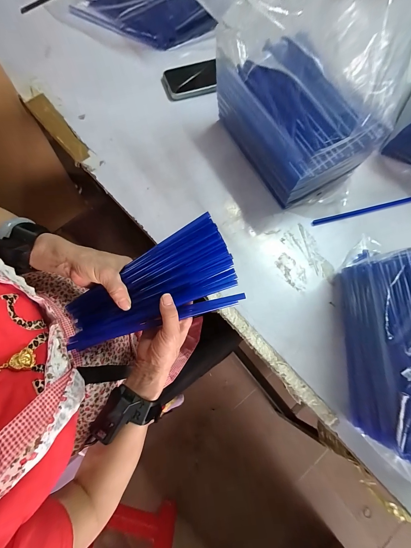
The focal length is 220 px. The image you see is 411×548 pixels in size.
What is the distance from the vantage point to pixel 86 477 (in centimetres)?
25.6

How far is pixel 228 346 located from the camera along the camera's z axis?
1.899 ft

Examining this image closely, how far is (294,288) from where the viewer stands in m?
0.417

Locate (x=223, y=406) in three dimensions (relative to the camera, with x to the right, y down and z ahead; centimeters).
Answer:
(7.8, 62.5, 101.2)

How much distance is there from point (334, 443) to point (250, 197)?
2.550ft

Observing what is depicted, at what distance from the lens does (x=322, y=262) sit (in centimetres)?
43.8

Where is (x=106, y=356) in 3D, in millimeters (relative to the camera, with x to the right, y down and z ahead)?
(-158, 133, 331)

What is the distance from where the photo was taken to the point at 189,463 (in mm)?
976

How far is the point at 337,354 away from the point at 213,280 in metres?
0.247

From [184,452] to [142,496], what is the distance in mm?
241

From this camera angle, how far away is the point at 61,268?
29.9 cm

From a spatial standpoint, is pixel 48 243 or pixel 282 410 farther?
pixel 282 410

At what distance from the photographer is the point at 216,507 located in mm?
802

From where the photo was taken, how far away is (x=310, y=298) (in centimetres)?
41.3

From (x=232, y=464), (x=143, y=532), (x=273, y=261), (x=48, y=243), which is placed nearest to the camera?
(x=48, y=243)

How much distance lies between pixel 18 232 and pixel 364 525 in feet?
5.332

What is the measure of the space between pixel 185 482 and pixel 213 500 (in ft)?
0.474

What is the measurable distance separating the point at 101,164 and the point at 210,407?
1025 millimetres

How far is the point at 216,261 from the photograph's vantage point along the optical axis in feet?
0.998

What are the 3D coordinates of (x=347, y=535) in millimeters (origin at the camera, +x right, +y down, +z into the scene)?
(595, 1120, 949)

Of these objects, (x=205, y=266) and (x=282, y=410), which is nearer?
(x=205, y=266)

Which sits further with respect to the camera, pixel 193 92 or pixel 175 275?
pixel 193 92

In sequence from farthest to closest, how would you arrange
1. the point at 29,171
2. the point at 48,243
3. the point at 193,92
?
the point at 29,171 > the point at 193,92 > the point at 48,243
